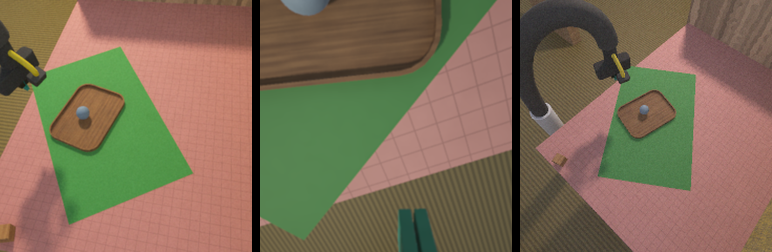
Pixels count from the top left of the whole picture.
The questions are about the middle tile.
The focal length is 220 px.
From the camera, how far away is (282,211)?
287 mm

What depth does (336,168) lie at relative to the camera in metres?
0.263

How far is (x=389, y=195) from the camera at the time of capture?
102.8 centimetres

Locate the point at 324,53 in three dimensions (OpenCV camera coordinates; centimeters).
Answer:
(-6.0, -7.0, 21.3)

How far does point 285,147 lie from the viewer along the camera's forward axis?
10.00 inches

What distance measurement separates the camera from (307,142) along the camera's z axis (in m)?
0.251

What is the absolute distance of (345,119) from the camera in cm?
24.1

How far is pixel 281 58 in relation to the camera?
0.707ft

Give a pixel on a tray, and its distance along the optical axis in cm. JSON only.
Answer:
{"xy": [295, 47], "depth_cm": 21.2}

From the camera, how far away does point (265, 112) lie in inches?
9.41
